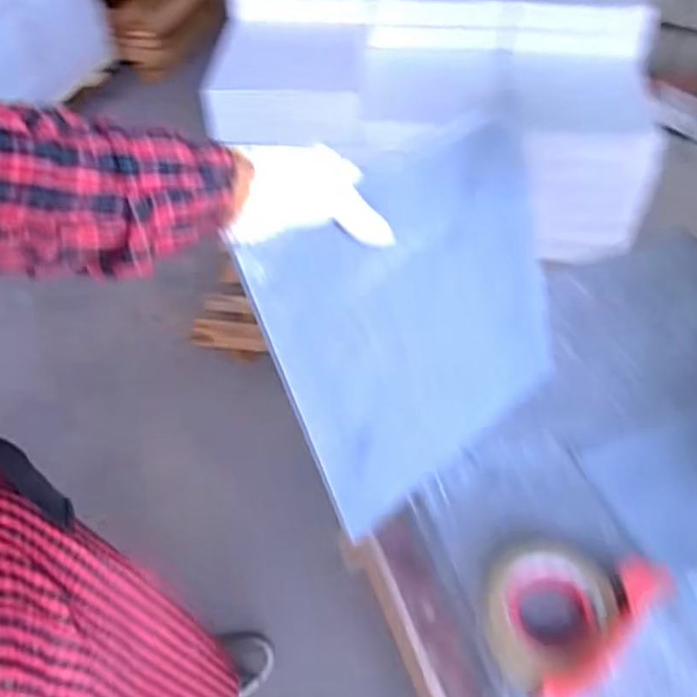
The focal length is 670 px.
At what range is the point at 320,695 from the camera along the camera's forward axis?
1120 mm

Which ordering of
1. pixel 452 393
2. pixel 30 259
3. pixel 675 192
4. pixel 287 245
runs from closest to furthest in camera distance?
pixel 30 259, pixel 287 245, pixel 452 393, pixel 675 192

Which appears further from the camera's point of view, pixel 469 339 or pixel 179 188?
pixel 469 339

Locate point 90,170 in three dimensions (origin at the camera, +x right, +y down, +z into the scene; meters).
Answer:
(-0.142, -0.098, 0.383)

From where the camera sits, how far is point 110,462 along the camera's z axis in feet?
4.51

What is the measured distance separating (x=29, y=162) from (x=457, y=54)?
144.7 cm

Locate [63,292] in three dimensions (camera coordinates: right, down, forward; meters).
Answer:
(-0.710, -0.138, 1.726)

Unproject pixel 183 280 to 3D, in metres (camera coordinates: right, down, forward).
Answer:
(-0.412, -0.169, 1.716)

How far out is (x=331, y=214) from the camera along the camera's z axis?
1.548 feet

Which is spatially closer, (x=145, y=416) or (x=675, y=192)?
(x=145, y=416)

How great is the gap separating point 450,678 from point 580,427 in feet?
1.20

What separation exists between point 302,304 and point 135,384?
1.05 m

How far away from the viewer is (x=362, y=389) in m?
0.58

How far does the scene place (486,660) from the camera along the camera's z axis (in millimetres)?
568

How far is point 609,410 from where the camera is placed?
2.332 ft

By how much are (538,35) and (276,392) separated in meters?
0.98

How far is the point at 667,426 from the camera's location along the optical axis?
0.69 meters

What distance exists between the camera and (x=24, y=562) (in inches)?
16.56

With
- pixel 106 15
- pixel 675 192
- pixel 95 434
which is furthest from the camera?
pixel 106 15

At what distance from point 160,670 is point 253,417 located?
2.631ft

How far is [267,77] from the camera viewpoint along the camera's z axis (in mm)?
1759

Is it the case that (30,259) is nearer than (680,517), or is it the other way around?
(30,259)

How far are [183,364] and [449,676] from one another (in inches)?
36.07
